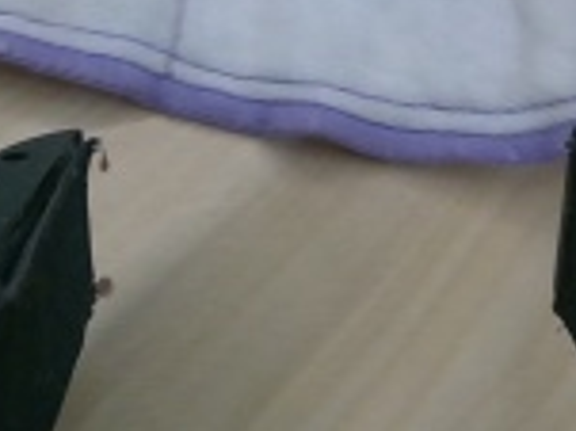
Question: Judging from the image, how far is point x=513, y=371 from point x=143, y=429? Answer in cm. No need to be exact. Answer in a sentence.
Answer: The real-world distance between point x=513, y=371 and point x=143, y=429 is approximately 6 cm.

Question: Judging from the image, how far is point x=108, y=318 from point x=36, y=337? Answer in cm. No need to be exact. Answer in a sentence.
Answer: The real-world distance between point x=108, y=318 and point x=36, y=337 is approximately 5 cm.

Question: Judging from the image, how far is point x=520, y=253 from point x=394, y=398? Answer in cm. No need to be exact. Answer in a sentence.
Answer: The real-world distance between point x=520, y=253 and point x=394, y=398 is approximately 4 cm.

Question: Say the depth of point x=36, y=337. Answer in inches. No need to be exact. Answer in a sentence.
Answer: In this image, the depth of point x=36, y=337 is roughly 3 in.

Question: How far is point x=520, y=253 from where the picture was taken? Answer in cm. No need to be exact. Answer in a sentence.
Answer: In camera coordinates, point x=520, y=253 has a depth of 16 cm.

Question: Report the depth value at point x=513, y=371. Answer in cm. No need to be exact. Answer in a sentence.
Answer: Point x=513, y=371 lies at roughly 15 cm from the camera.

